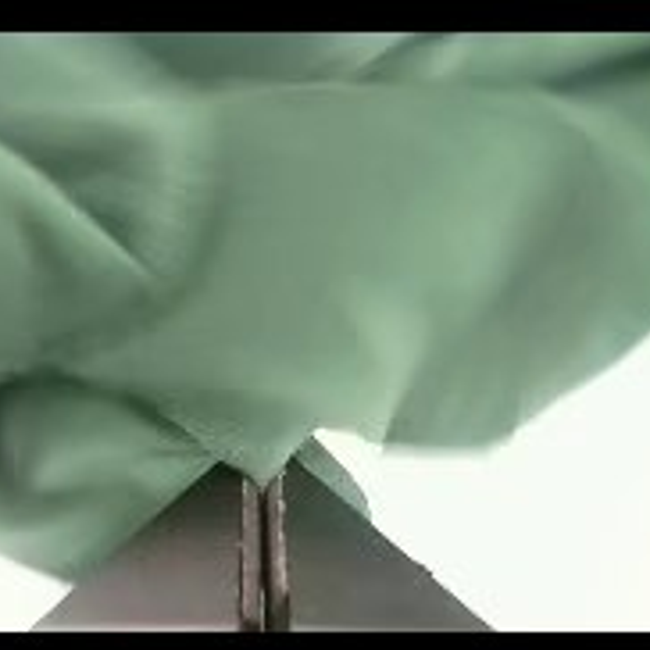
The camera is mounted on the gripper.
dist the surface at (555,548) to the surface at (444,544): 8 cm.
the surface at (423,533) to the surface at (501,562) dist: 6 cm.
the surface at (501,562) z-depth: 41 cm.
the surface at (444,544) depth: 38 cm.
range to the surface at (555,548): 44 cm.
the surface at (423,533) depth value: 37 cm.
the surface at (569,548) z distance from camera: 44 cm.
